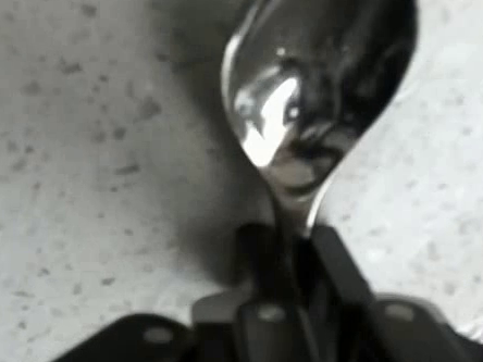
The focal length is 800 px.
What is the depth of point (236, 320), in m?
0.127
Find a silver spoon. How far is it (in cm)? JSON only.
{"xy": [325, 46], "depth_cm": 13.3}
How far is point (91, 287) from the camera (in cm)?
17.2
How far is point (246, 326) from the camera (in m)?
0.125
